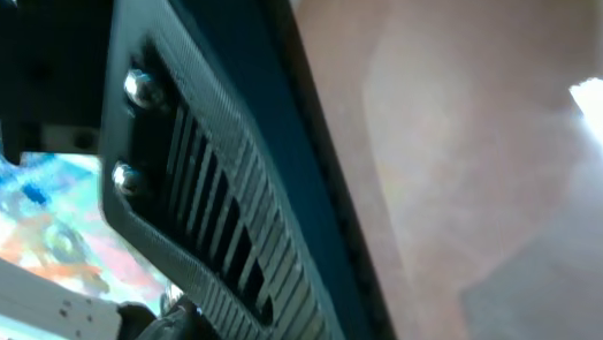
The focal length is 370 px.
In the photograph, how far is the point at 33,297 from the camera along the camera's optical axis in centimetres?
34.4

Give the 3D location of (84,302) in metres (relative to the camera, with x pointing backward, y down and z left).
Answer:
(-0.387, 0.146, 0.239)

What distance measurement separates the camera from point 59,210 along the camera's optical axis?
870mm

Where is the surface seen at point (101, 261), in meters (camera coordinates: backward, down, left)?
(-0.963, 0.246, 0.541)

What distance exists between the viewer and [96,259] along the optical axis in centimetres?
95.6

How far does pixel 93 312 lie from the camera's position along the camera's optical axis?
391 millimetres

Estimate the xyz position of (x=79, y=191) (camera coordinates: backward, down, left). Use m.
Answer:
(-0.875, 0.054, 0.546)

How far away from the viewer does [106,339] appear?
15.31 inches

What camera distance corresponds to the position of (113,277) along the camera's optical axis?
3.270ft

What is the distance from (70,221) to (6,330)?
2.131 ft

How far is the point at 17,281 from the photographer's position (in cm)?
33.8

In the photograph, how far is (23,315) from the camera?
0.330 meters

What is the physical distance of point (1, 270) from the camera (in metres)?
0.330
